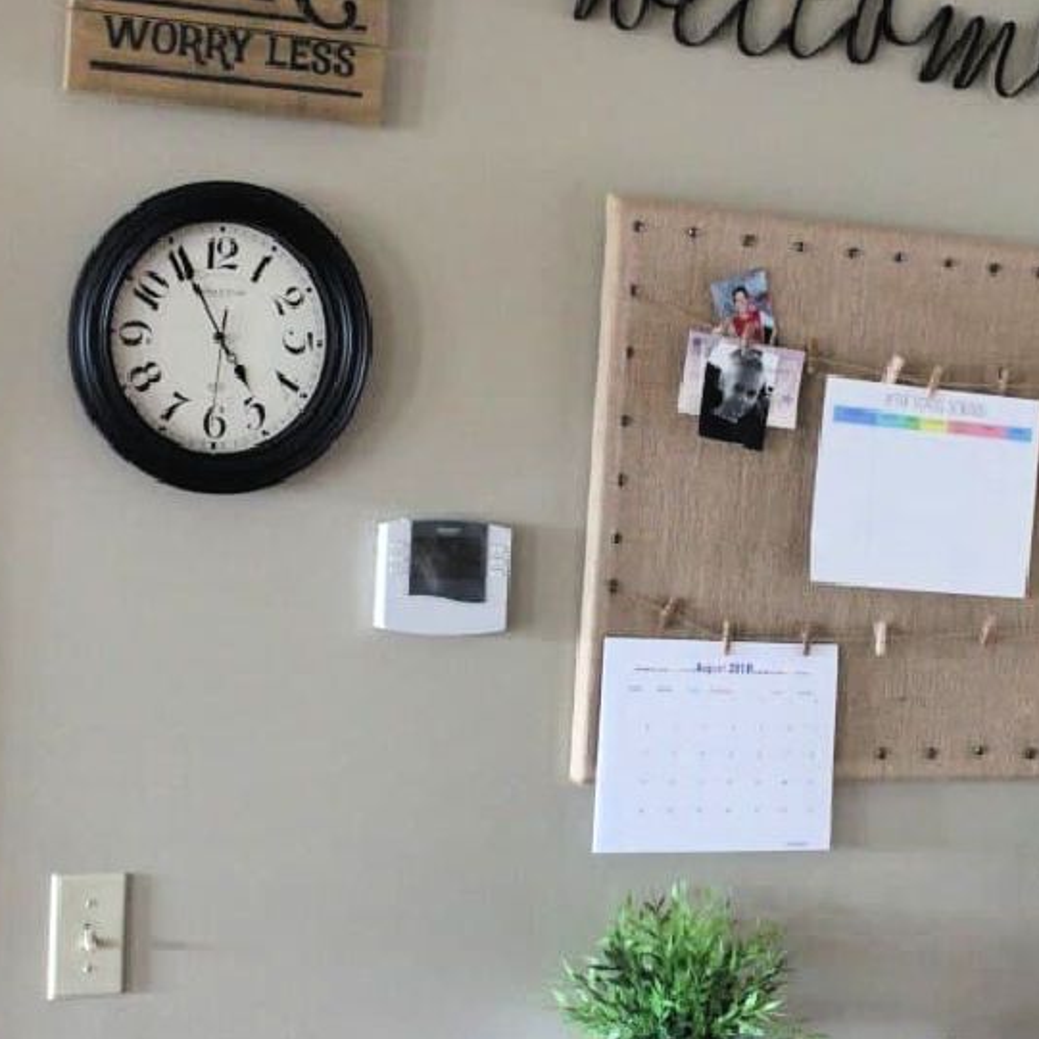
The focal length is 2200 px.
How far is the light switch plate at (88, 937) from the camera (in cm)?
202.5
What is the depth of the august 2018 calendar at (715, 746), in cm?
230.9
